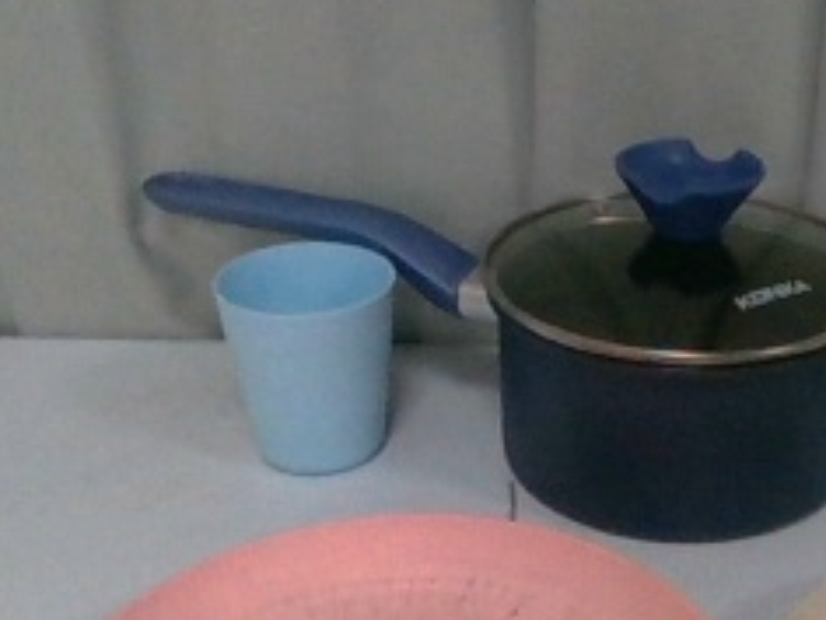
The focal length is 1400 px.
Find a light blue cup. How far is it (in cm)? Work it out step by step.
Pixel: (302, 302)
Endpoints: (304, 243), (304, 474)
Apparent span = 474 − 243 = 231 px
True span ≈ 10.2 cm
Distance from the camera = focal length × true span ÷ apparent span = 1400 × 10.2 ÷ 231 = 61.8 cm
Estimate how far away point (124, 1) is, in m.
0.607
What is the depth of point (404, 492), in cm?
60.9
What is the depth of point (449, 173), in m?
0.648
